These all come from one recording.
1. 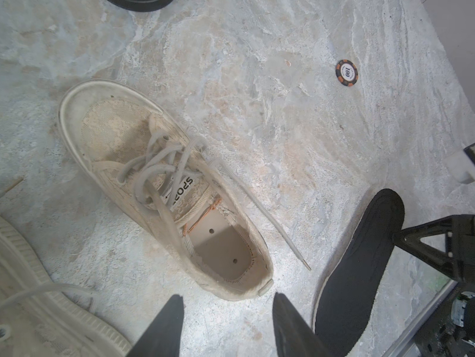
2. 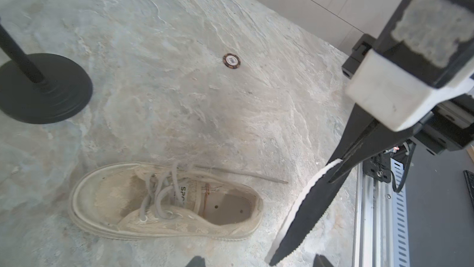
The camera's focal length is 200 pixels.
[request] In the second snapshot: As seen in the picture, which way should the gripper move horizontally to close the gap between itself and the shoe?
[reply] left
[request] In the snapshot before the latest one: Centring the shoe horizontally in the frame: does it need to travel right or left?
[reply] right
